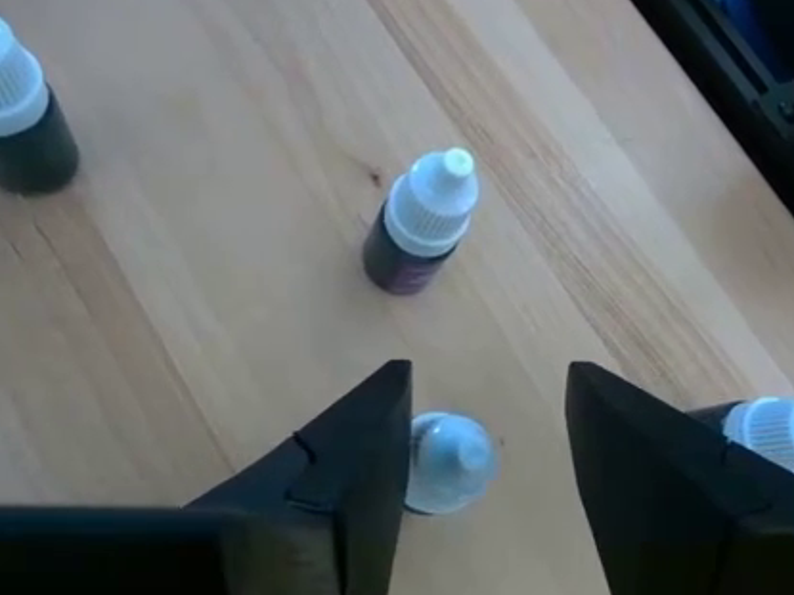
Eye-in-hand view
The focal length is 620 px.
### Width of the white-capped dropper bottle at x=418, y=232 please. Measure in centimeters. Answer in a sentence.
The breadth of the white-capped dropper bottle at x=418, y=232 is about 1.7 cm.

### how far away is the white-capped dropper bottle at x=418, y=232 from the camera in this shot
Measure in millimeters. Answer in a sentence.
In camera coordinates, the white-capped dropper bottle at x=418, y=232 has a depth of 125 mm.

